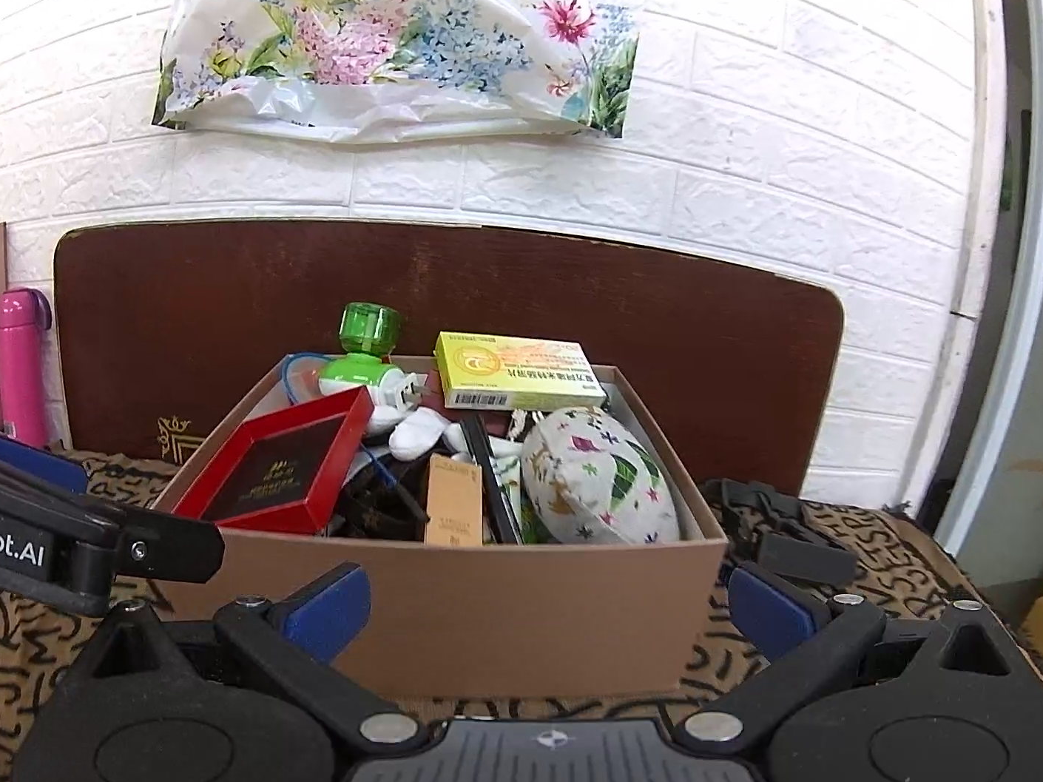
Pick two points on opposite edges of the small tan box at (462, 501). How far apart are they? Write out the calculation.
Actual size ≈ 3.0 cm
Edges: (426, 500), (482, 503)
Size in the image = √((482 - 426)² + (503 - 500)²) = 56 px
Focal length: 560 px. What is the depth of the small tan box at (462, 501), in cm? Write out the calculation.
Depth = focal length · actual size / size in the image = 560 · 3.0 / 56 = 30.0 cm
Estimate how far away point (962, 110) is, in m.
0.459
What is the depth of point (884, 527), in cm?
51.2
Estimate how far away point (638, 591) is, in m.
0.267
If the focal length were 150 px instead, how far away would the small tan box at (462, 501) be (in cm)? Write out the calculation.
Depth = focal length · actual size / size in the image = 150 · 3.0 / 56 = 8.0 cm
